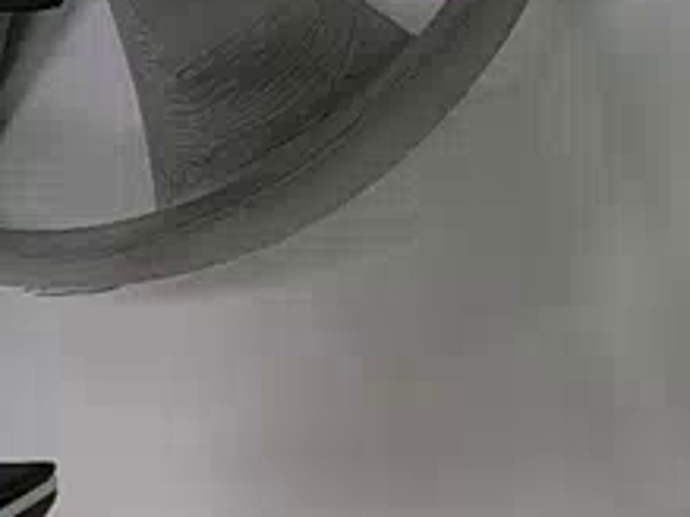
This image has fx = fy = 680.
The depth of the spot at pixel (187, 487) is 21.8 centimeters.
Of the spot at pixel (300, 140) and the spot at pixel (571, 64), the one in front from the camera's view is the spot at pixel (300, 140).
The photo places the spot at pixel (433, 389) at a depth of 20.4 centimeters.
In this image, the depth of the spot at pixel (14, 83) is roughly 23.4 centimeters.
